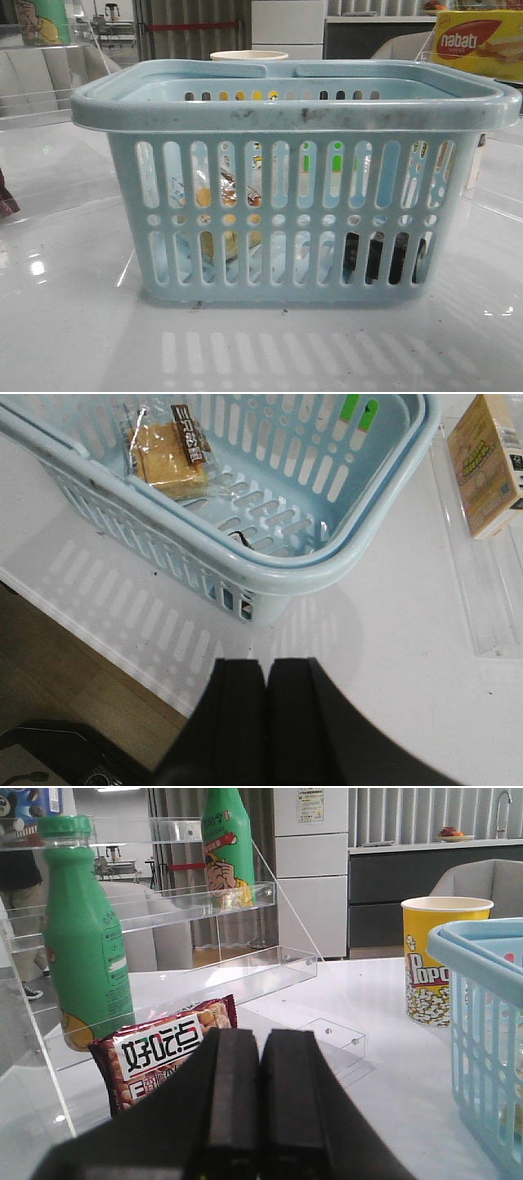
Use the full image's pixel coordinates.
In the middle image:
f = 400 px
Q1. Find the depth of the yellow box seen at x=486, y=459.
a: 24.7 cm
b: 82.0 cm
c: 13.5 cm
d: 45.0 cm
A1. d

Q2. I need the actual distance from the bread seen at x=168, y=456 to the yellow box seen at x=486, y=459, not the on-screen one.
a: 18.9 cm
b: 34.7 cm
c: 63.5 cm
d: 116.4 cm
A2. b

Q3. is the spot at pixel x=287, y=721 further away than 6.4 cm from cam
a: No
b: Yes
A3. b

Q4. Which is farther away in this picture, the spot at pixel x=65, y=757 or the bread seen at x=168, y=456?
a: the spot at pixel x=65, y=757
b: the bread seen at x=168, y=456
A4. a

Q5. Give me the range from the camera to the spot at pixel x=162, y=622.
a: 39.8 cm
b: 80.4 cm
A5. a

